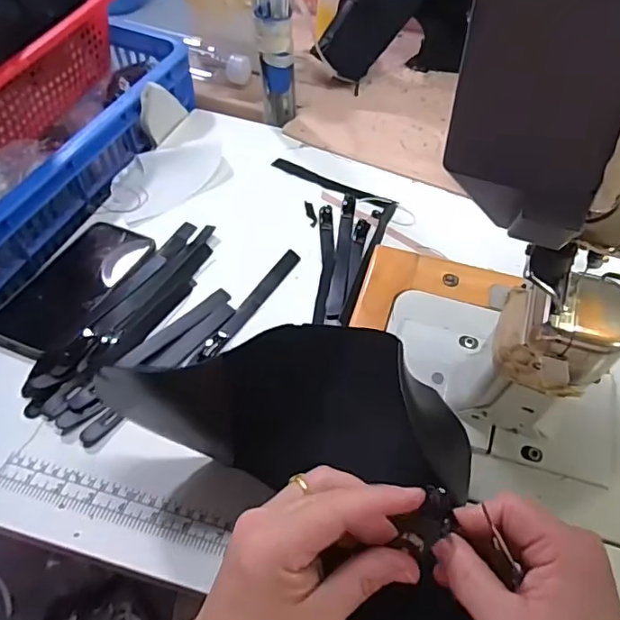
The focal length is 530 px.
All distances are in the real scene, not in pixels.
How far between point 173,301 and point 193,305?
0.02 m

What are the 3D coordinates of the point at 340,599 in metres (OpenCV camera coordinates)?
(0.017, 0.136, 0.258)

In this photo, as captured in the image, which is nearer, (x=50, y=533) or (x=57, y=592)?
(x=50, y=533)

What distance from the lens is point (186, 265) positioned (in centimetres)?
56.0

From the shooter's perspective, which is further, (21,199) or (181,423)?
(21,199)

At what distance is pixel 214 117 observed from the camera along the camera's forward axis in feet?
2.37

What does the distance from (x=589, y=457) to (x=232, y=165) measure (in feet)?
1.65

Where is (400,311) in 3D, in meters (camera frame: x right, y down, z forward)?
(0.090, 0.000, 0.499)

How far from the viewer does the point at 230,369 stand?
328mm

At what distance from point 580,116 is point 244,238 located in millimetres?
464

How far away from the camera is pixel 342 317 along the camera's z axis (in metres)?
0.51

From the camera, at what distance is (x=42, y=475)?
0.45m

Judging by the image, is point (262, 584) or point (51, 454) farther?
point (51, 454)

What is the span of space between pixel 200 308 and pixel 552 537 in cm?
38.1

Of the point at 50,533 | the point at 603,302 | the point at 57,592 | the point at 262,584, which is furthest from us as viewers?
the point at 57,592

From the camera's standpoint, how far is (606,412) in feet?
1.40

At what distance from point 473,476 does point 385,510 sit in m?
0.20

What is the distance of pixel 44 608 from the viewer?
106.3cm

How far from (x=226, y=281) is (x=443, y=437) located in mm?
295

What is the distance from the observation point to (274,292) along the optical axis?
54.4cm

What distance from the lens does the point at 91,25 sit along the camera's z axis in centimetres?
67.7

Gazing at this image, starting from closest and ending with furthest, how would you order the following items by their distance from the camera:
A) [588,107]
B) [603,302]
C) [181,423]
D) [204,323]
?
[588,107], [603,302], [181,423], [204,323]

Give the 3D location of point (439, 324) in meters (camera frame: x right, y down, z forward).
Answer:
(0.125, 0.013, 0.483)
